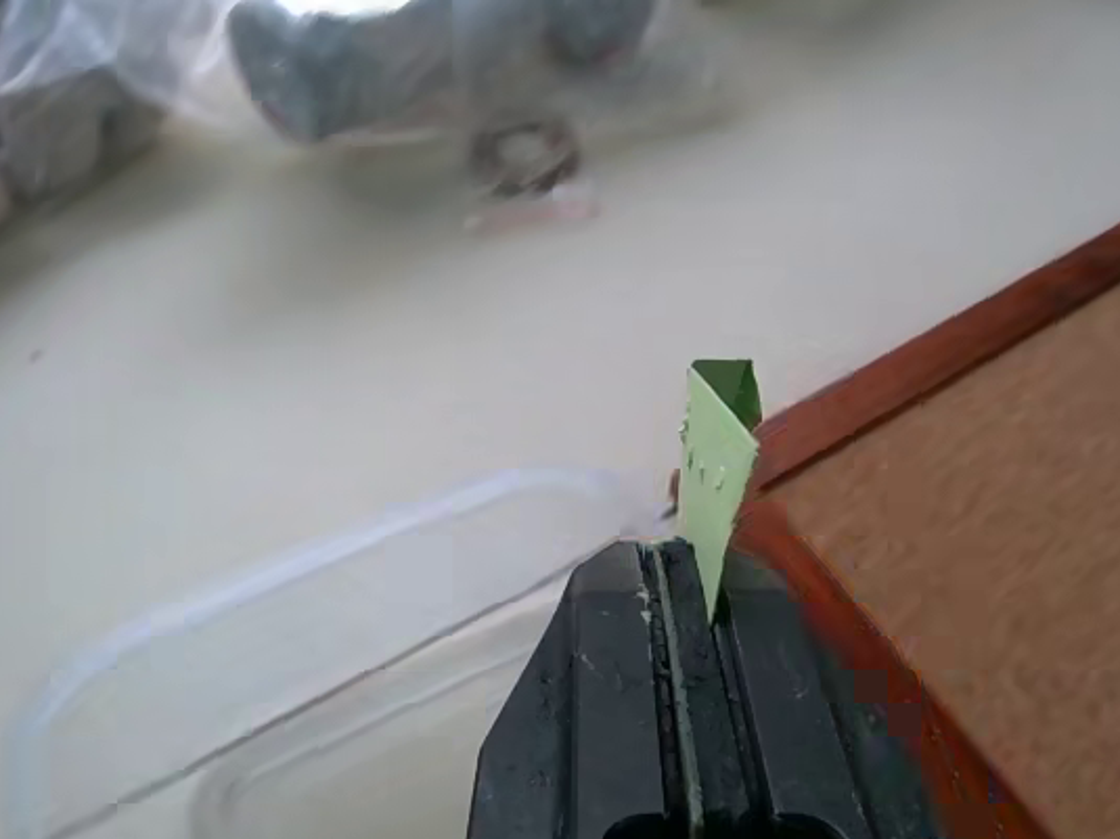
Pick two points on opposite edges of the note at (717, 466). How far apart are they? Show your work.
Physical span: about 2.5 cm
Opposite edges: (707, 613), (725, 361)
Span in pixels = sqrt((725 - 707)^2 + (613 - 361)^2) = 253 px
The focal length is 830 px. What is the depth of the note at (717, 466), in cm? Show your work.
Distance = focal length * physical span / span in pixels = 830 * 2.5 / 253 = 8.2 cm
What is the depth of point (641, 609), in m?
0.076
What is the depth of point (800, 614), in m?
0.076
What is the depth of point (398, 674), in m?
0.203
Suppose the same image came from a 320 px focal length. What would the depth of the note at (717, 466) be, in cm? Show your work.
Distance = focal length * physical span / span in pixels = 320 * 2.5 / 253 = 3.2 cm
